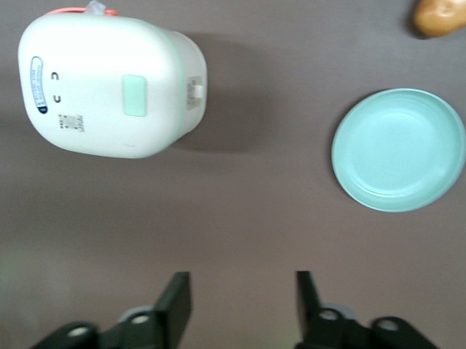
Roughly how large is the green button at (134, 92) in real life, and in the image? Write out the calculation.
Real size ≈ 4.3 cm
Opposite edges: (134, 75), (134, 115)
Apparent size = 115 - 75 = 40 px
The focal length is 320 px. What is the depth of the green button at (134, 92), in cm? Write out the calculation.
Distance from the camera = focal length × real size / apparent size = 320 × 4.3 / 40 = 34.4 cm
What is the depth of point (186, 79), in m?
0.39
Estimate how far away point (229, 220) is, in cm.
59.0
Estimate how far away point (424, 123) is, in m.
0.49
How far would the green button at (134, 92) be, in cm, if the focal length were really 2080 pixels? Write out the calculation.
Distance from the camera = focal length × real size / apparent size = 2080 × 4.3 / 40 = 223.6 cm
